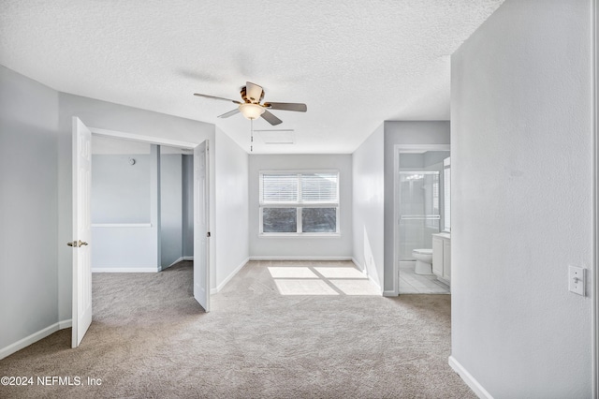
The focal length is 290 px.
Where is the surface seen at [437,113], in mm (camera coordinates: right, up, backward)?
(1797, 1115, -3820)

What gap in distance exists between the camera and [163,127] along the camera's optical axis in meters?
3.86

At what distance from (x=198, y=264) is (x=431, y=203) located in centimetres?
452

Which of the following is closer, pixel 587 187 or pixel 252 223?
pixel 587 187

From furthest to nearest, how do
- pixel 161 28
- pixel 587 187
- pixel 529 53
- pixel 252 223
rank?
pixel 252 223 → pixel 161 28 → pixel 529 53 → pixel 587 187

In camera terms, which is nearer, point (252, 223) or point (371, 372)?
point (371, 372)

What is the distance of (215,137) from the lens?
14.5 ft

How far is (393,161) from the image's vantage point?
418 cm

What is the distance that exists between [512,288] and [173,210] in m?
6.39

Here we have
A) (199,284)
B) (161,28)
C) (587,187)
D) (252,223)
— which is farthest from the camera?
(252,223)

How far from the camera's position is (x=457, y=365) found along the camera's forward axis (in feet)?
7.51

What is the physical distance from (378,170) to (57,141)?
3.99m

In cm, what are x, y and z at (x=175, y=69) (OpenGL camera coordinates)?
(-110, 115, -261)

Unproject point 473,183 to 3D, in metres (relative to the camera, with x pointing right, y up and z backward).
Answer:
(1.24, 0.12, -2.09)

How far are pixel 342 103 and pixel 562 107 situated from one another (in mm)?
2340

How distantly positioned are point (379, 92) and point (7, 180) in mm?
3615

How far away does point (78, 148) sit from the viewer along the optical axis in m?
2.72

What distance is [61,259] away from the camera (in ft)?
10.2

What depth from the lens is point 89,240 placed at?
3135mm

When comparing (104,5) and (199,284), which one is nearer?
(104,5)

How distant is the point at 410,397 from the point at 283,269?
4.01m

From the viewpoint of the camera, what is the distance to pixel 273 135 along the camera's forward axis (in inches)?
197

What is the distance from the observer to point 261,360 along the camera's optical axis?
2484 mm
